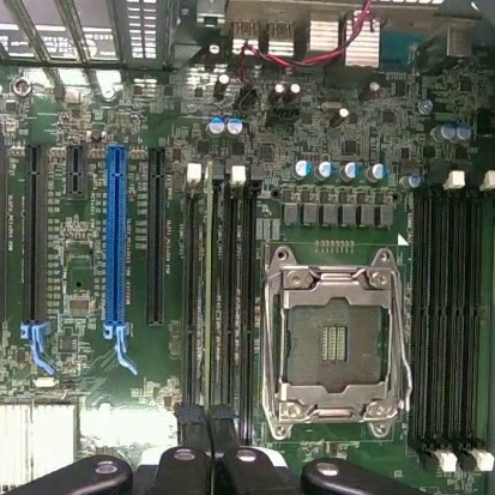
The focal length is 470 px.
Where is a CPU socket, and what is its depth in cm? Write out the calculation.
Position in the image: (334, 358)
Endpoints: (336, 265), (336, 422)
Size in pixels = 422 - 265 = 157 px
Real size ~ 8.4 cm
Depth = focal length * real size / size in pixels = 470 * 8.4 / 157 = 25.1 cm
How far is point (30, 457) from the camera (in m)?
0.237
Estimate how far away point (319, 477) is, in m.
0.098
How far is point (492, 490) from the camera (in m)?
0.260
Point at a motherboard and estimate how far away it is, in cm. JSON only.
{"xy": [143, 245], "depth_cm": 24.8}
